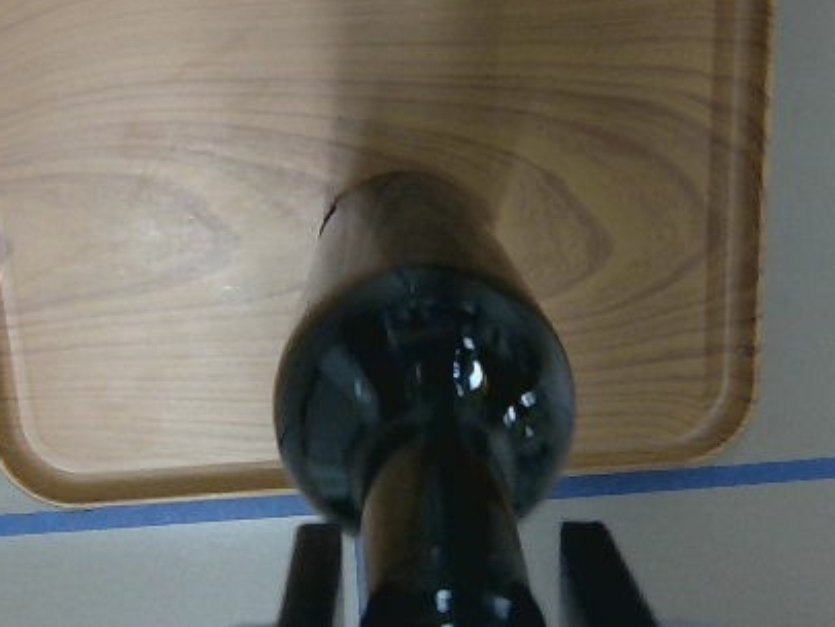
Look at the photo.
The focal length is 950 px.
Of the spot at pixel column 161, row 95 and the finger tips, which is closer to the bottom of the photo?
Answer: the finger tips
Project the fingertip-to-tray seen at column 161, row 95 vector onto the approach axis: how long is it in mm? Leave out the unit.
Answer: 209
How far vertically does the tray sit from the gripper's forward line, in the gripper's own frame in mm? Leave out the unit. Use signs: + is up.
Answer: 90
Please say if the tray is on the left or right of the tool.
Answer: left
